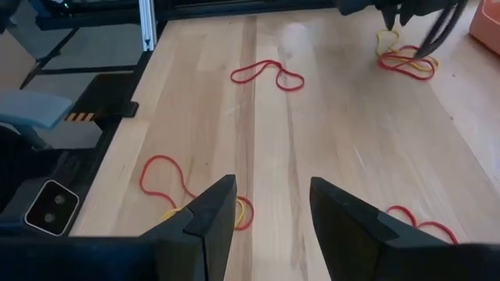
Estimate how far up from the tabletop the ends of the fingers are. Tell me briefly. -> The fingertips are 13.8 cm off the tabletop.
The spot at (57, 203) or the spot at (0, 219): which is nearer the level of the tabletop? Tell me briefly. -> The one that's lower is the spot at (57, 203).
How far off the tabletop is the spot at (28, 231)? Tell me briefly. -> The spot at (28, 231) is 4.0 cm above the tabletop.
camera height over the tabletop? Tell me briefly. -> The camera is 23.5 cm above the tabletop.
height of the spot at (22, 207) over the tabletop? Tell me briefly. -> Measured up from the tabletop, the spot at (22, 207) is at 5.1 cm.
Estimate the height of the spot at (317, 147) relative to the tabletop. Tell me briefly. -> The spot at (317, 147) is 0.0 cm above the tabletop.
